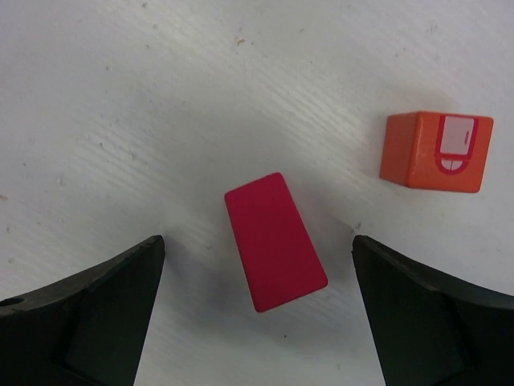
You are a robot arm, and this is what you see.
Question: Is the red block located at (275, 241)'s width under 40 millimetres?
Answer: Yes.

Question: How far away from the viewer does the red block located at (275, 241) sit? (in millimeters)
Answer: 128 millimetres or so.

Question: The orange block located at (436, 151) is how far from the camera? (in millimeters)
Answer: It's roughly 117 millimetres from the lens.

